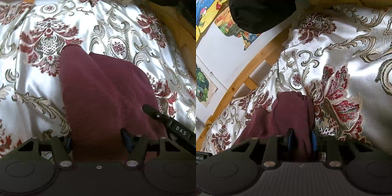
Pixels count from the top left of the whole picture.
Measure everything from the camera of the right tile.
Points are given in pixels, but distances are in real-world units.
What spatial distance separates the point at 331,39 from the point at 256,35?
0.52 meters

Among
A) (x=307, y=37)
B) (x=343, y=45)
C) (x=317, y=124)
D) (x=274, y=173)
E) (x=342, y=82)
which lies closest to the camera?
(x=274, y=173)

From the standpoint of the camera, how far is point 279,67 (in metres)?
0.43

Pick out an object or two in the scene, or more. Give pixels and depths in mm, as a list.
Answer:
- dark sleeve (259, 13): 267 mm

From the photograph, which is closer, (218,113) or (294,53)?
(294,53)

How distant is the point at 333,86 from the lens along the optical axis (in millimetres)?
124

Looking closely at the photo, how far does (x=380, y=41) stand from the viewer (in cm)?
9.7

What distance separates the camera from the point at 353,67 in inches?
4.10

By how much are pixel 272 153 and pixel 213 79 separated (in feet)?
2.78

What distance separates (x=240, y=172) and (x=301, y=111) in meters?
0.11

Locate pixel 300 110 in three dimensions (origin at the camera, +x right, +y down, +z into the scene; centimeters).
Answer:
(0.9, 1.6, 14.9)

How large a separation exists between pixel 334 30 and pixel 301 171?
11.69 inches

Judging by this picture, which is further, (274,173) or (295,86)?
(295,86)

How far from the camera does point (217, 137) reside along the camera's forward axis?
49.5 centimetres

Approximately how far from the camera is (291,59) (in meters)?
0.37

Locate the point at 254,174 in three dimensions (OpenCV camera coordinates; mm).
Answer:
(-21, 38, 44)

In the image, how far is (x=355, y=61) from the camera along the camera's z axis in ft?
0.36

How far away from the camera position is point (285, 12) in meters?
0.29
